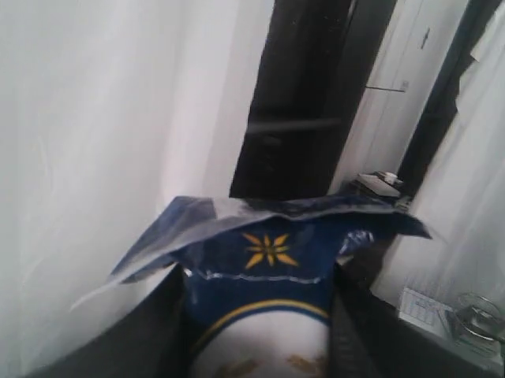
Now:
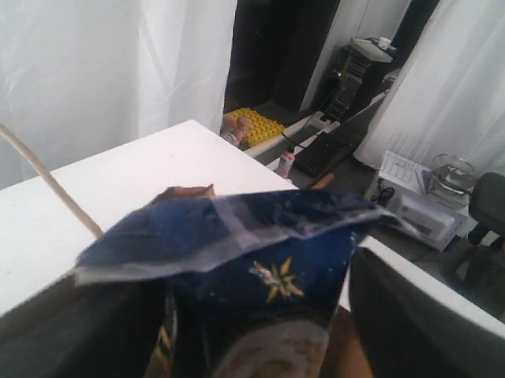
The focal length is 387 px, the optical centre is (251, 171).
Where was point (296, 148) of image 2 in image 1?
hidden
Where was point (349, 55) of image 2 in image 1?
[358, 190]
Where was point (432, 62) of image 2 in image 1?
[440, 200]
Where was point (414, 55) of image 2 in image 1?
[421, 193]
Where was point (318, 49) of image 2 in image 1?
[326, 184]
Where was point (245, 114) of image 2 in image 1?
hidden
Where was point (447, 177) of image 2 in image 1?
[473, 321]
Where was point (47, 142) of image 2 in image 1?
[53, 324]
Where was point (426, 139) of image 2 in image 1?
[445, 277]
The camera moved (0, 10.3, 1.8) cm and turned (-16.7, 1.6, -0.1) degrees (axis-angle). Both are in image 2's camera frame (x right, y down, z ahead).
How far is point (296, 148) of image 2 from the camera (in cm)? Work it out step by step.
Match in image 1: hidden, so can't triangulate
Estimated depth: about 208.6 cm
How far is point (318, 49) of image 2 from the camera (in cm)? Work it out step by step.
Match in image 1: (326, 184)
Lens distortion: small
Without the rotation = (326, 184) rotated by (16.7, -1.6, 0.1) degrees = (317, 69)
Disparity in y = 69 - 49 = 20 px
Pixels from centre = 69 - 171 = -102 px
Depth = (focal length * move down - pixels from centre * move ahead) / disparity = (387 * 10.3 - (-102) * 1.8) / 20 = (3986.1 - (-183.6)) / 20 = 4169.7 / 20 = 208.5 cm
